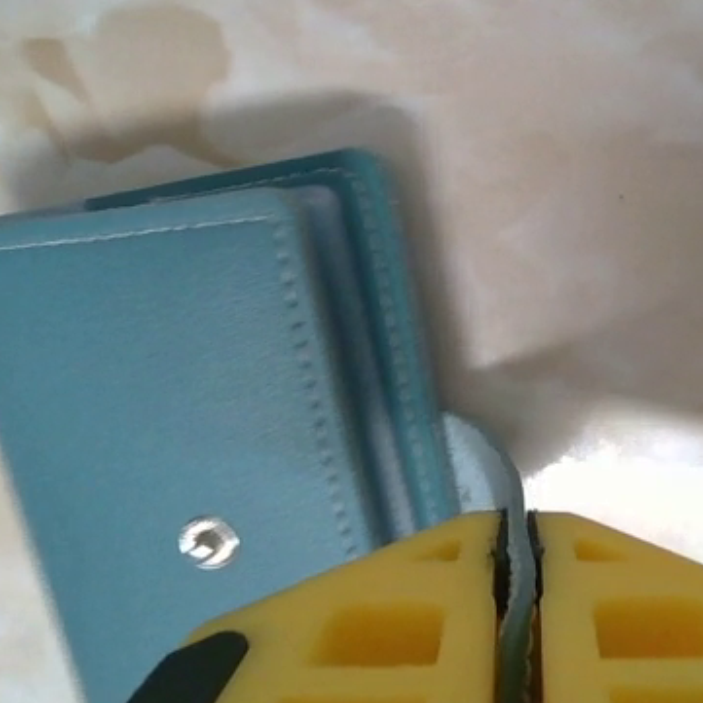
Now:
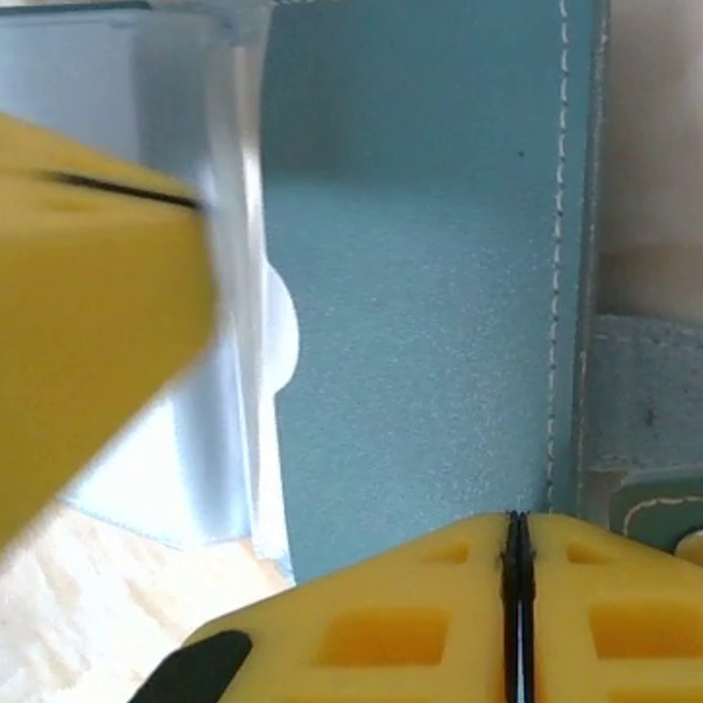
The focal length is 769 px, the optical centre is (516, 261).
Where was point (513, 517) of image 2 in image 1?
on the gripper
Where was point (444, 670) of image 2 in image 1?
on the gripper
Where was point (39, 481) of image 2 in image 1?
moved
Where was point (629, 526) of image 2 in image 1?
moved
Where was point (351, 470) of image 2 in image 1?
hidden
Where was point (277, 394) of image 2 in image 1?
hidden
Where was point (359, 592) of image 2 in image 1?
on the gripper
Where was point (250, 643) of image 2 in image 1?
on the gripper
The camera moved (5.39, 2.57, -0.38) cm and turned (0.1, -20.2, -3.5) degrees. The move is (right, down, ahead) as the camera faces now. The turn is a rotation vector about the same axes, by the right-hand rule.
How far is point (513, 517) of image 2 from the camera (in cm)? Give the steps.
Same point in image 1: it moves with the camera, so can't triangulate
Depth by eye ≈ 8.9 cm
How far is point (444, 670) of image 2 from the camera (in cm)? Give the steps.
Same point in image 1: it moves with the camera, so can't triangulate
Depth by eye ≈ 5.8 cm
